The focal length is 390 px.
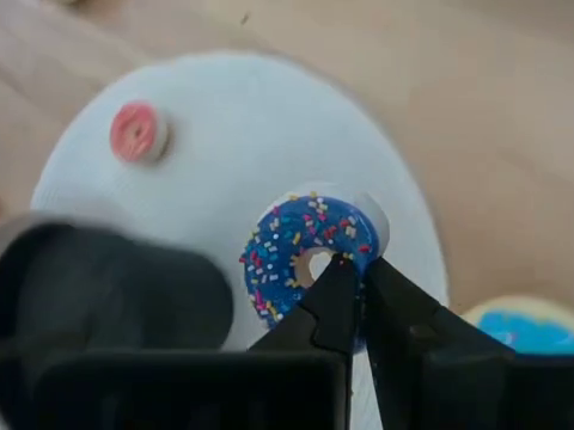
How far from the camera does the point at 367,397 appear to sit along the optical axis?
23.1 centimetres

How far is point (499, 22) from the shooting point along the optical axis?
0.694 feet

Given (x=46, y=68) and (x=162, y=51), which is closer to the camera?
(x=162, y=51)

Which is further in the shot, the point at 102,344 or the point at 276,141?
the point at 276,141

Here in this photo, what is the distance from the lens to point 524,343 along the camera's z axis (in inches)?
6.78

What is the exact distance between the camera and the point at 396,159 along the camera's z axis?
0.230m

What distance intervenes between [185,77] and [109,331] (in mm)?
193

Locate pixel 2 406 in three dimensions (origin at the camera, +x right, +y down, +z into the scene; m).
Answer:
(-0.151, 0.103, 0.220)

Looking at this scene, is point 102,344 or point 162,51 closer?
point 102,344

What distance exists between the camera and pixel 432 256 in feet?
0.712

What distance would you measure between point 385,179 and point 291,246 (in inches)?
5.50

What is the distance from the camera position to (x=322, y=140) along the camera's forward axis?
9.94 inches

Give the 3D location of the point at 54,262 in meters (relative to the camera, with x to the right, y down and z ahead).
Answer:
(-0.129, 0.026, 0.227)

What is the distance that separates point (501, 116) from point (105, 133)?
30.4 cm

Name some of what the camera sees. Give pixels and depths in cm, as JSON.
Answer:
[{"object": "mini pink donut", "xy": [134, 133], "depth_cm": 29.8}, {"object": "blue sprinkled donut", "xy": [301, 256], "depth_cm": 11.0}]

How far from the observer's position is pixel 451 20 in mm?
224

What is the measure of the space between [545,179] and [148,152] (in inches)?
10.45

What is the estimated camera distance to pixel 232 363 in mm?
36
